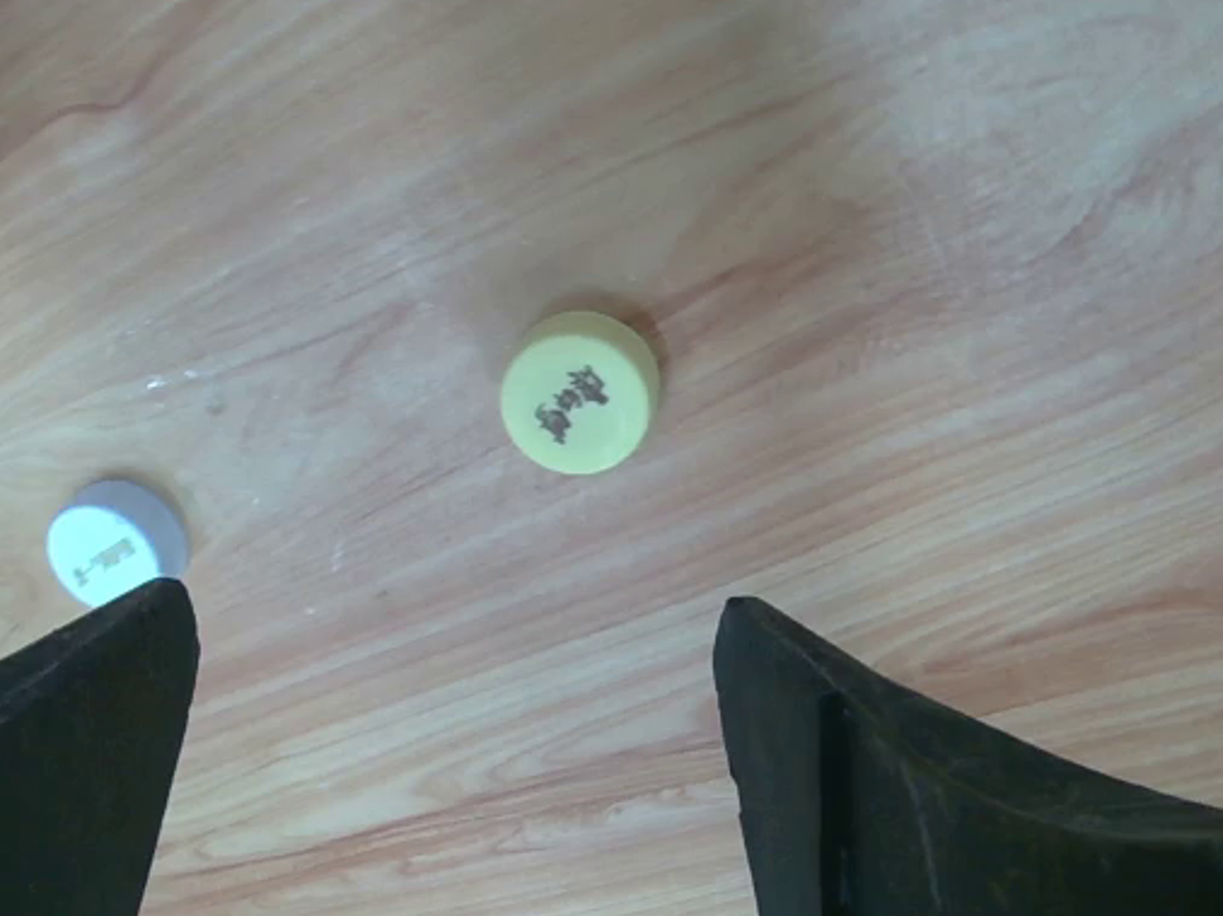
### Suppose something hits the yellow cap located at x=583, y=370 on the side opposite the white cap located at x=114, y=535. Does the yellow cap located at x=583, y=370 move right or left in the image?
left

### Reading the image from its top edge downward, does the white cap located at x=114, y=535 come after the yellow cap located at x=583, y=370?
yes

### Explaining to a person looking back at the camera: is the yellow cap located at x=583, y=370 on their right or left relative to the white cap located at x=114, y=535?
left

